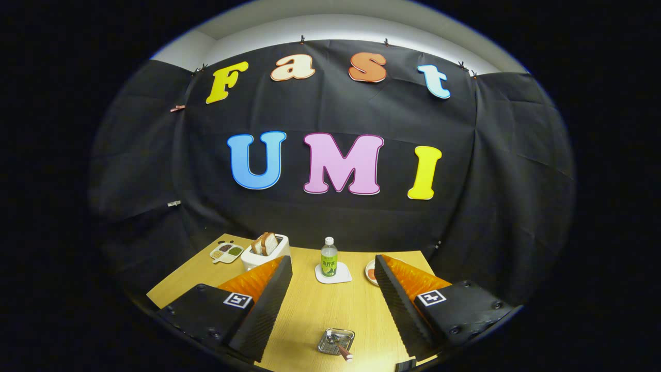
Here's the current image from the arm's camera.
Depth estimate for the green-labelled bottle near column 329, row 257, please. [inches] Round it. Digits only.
21
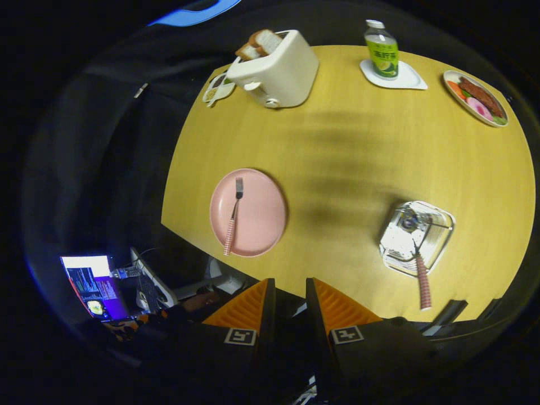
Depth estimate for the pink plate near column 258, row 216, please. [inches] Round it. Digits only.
16
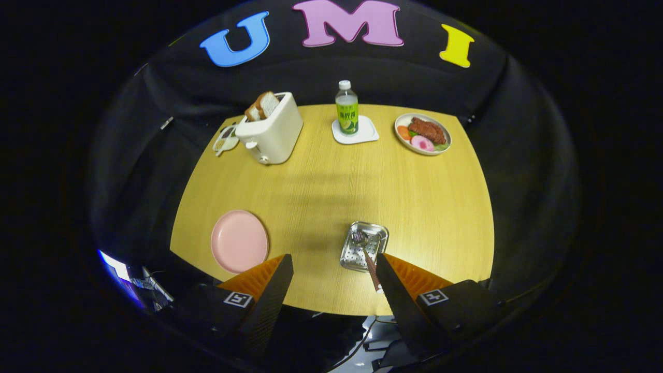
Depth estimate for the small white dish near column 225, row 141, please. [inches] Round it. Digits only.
24
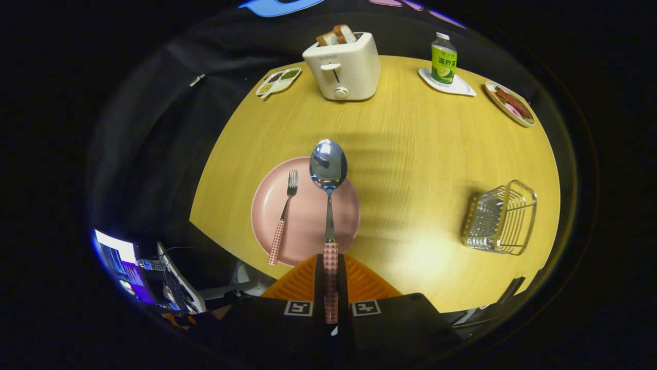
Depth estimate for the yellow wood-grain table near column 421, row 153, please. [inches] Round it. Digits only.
10
